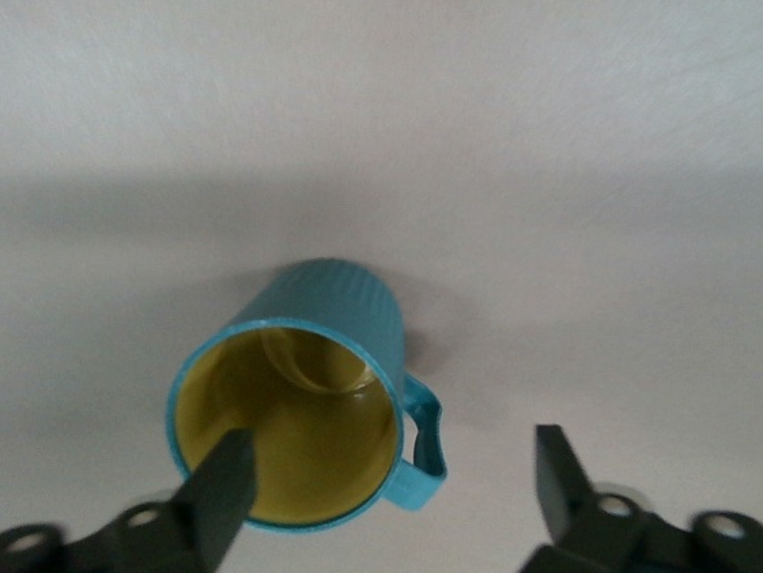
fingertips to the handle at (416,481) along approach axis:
4.6cm
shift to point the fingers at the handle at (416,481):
Right: 0.6cm; down: 4.1cm
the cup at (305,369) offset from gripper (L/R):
Left: 5.0cm
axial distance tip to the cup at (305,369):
9.7cm
